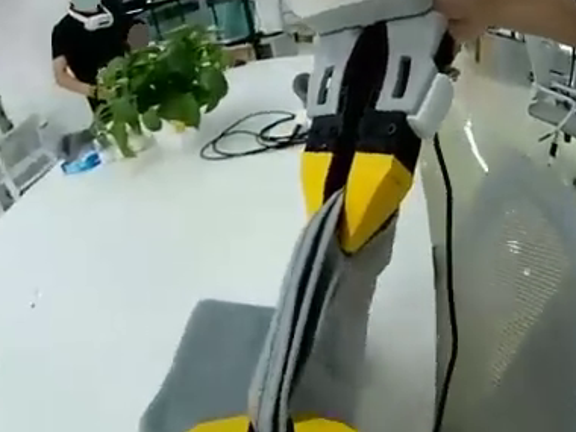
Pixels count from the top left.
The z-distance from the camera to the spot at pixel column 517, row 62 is 395.7 cm.
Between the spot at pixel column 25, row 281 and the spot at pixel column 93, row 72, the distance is 123.9 cm.
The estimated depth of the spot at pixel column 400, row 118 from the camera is 13.8 cm.
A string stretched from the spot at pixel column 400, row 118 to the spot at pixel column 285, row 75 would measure 126.0 cm.
